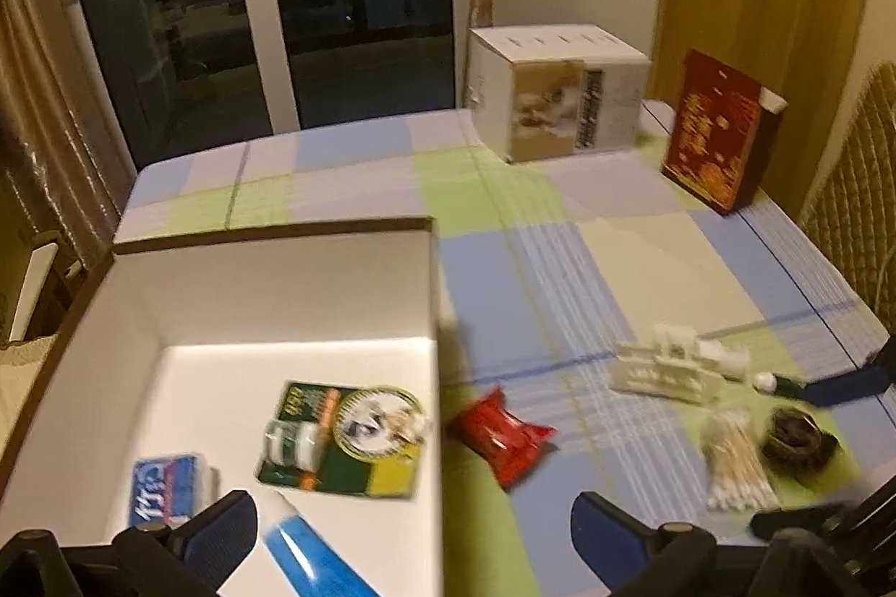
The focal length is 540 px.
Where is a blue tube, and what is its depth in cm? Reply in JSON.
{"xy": [333, 585], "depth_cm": 29.6}
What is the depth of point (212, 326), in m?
0.43
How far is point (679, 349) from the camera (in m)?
0.36
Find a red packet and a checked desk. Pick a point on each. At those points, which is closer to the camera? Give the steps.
Red packet: at (502, 434), depth ≈ 35.0 cm
Checked desk: at (572, 253), depth ≈ 49.7 cm
Comparison: 35.0 < 49.7
Closer to the camera: red packet
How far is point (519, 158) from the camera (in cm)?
59.8
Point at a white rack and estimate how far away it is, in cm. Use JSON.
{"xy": [666, 369], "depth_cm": 36.3}
